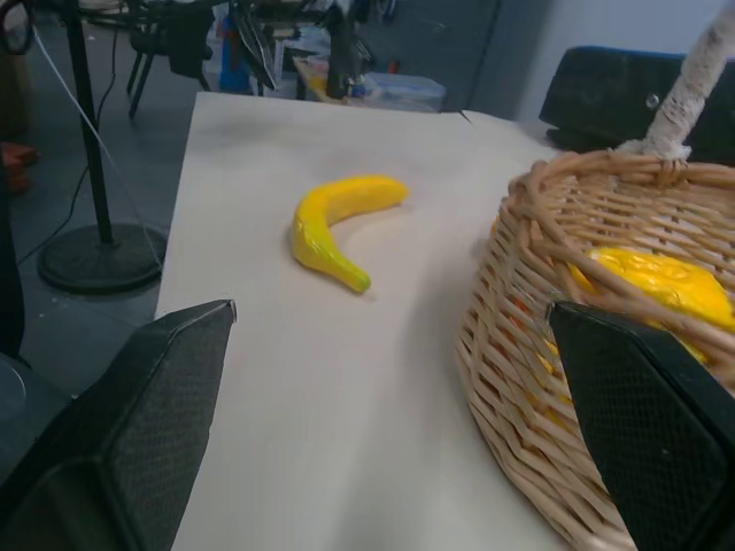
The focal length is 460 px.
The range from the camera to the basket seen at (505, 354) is 19 centimeters.
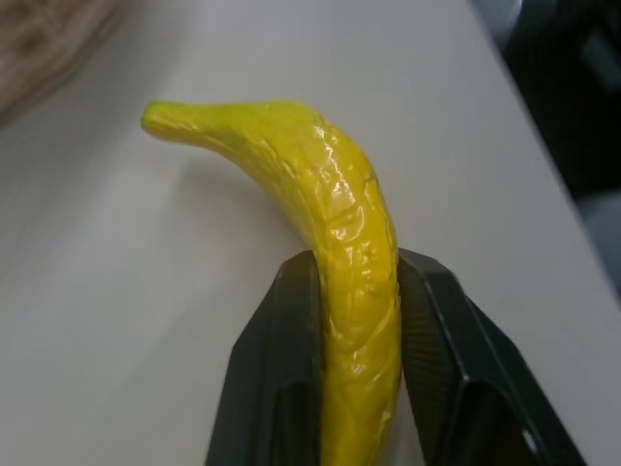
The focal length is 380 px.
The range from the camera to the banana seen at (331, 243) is 8 centimeters.
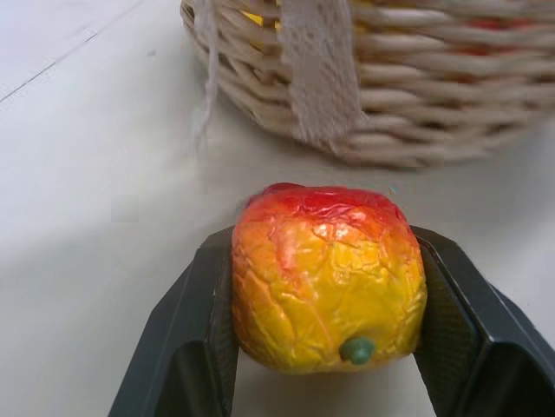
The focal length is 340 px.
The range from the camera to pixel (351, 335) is 6 centimeters.
